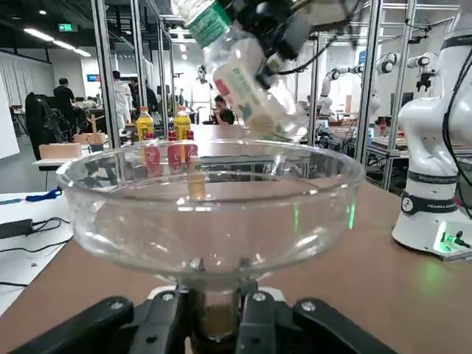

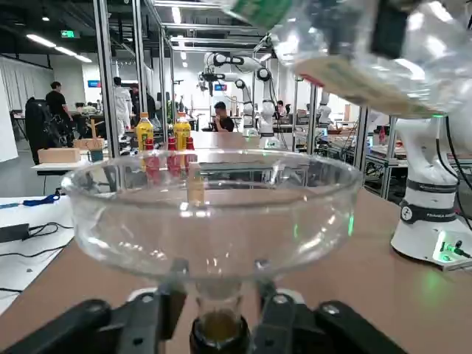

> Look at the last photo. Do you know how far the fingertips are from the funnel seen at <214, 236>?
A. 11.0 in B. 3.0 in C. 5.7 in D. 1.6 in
B.
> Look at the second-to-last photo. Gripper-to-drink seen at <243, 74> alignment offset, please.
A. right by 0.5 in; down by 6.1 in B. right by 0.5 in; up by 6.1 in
B.
